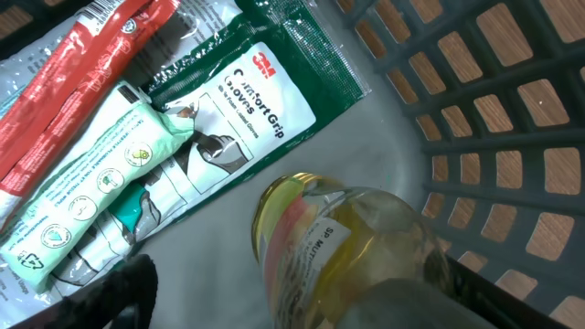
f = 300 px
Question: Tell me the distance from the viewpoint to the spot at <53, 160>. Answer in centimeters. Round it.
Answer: 14 cm.

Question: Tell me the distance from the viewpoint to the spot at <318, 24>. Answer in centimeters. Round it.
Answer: 19 cm.

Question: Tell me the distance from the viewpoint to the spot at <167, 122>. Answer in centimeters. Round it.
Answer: 16 cm.

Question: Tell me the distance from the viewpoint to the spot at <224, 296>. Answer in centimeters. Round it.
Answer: 19 cm.

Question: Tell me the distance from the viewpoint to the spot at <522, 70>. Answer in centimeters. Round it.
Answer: 12 cm.

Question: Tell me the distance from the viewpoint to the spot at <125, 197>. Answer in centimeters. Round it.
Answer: 17 cm.

